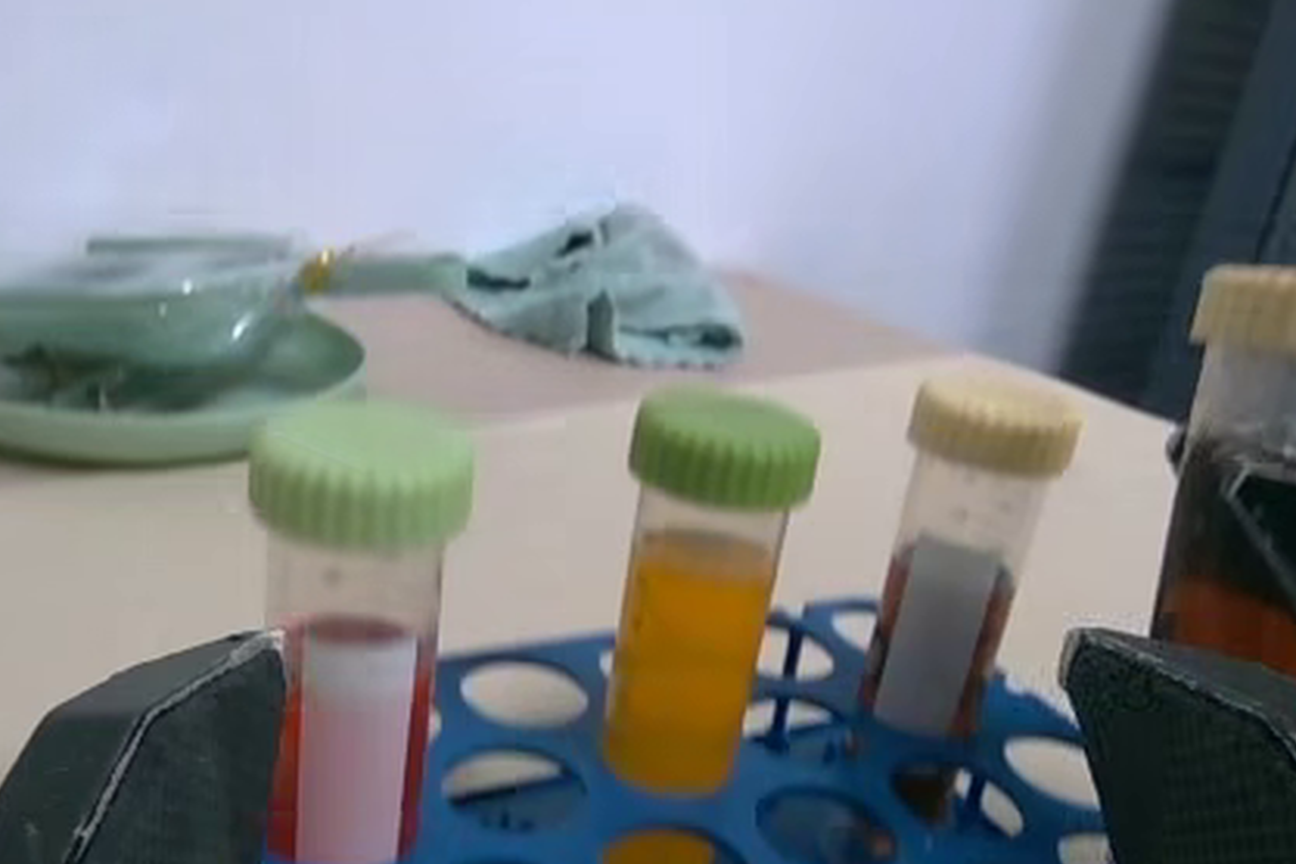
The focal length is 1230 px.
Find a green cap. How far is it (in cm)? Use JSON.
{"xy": [368, 477], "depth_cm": 17.3}
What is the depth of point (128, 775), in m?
0.07
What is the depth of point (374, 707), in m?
0.19
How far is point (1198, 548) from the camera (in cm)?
20.4
